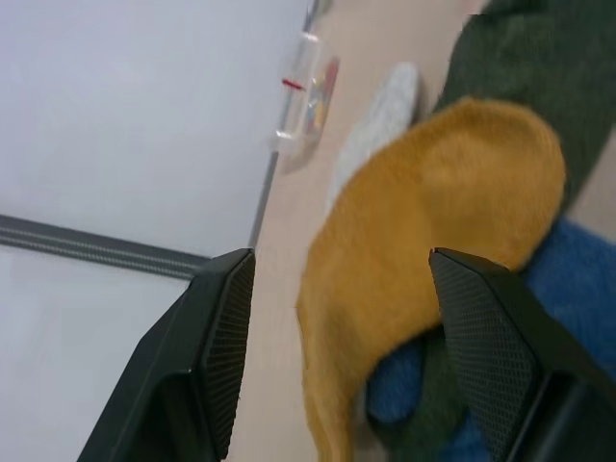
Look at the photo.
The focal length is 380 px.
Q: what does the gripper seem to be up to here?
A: it seems to be about to pick up a piece of fabric from a pile, maybe to sort it.
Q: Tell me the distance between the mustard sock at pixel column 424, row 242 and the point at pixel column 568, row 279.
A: It comes to 0.042 m.
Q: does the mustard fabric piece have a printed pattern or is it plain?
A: it looks plain, with no printed pattern on it.
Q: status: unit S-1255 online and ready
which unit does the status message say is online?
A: the status message says unit S-1255 is online.
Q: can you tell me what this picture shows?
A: a gripper's two dark fingers are reaching toward a pile of soft fabric items in mustard, green, blue and grey, with a clear plastic container in the background.
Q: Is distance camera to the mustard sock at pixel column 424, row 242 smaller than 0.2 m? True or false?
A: True
